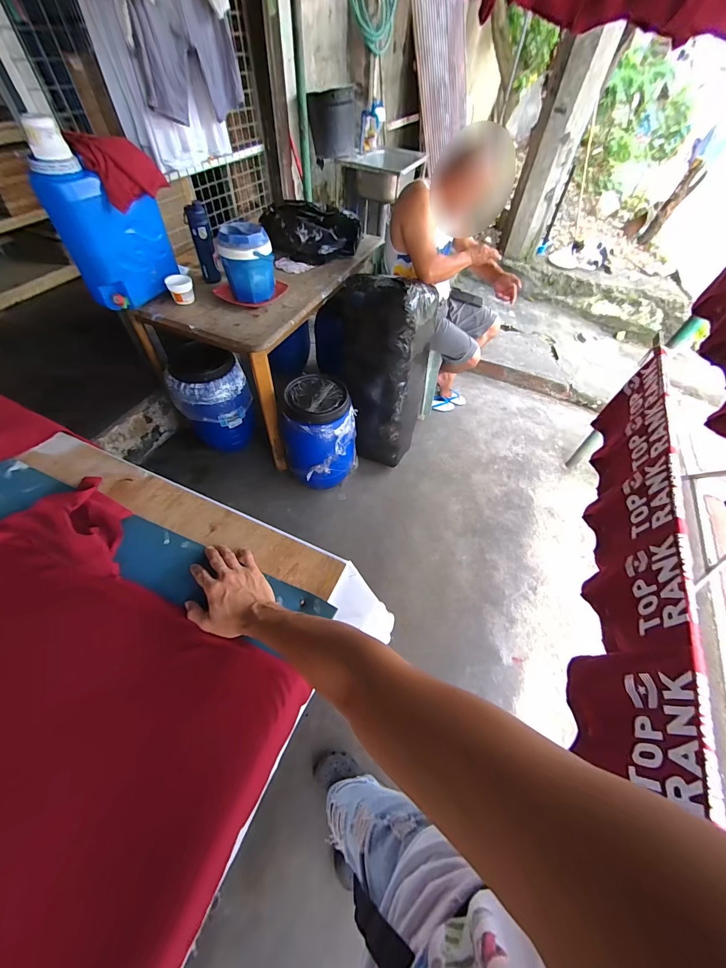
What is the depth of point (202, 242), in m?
1.333
